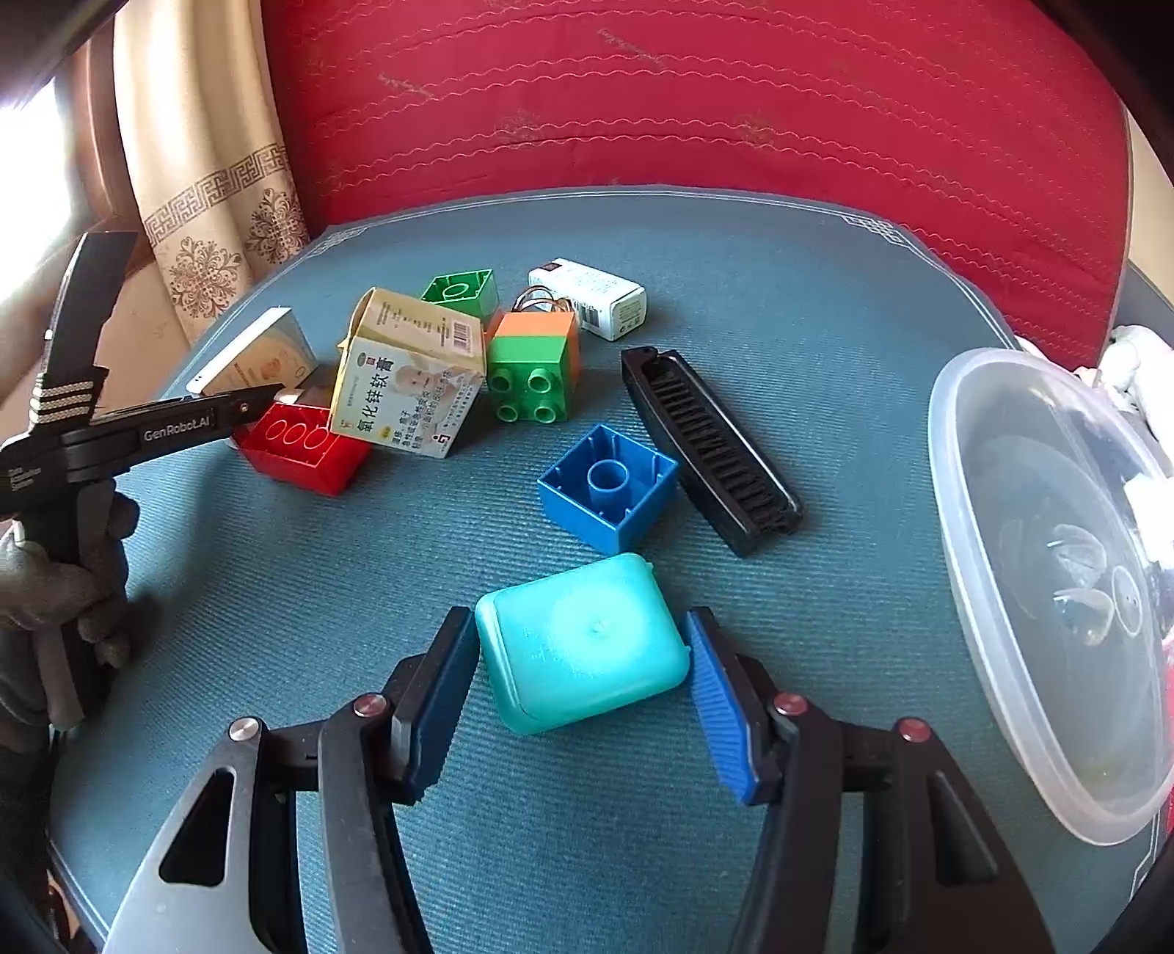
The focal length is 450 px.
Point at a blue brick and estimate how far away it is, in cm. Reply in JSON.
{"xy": [609, 488], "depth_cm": 14.1}
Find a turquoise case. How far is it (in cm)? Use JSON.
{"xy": [588, 641], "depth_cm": 10.6}
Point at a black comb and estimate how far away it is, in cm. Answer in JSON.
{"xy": [731, 481], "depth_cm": 14.0}
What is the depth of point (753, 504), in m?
0.133
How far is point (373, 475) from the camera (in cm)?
17.5
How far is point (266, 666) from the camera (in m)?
0.125
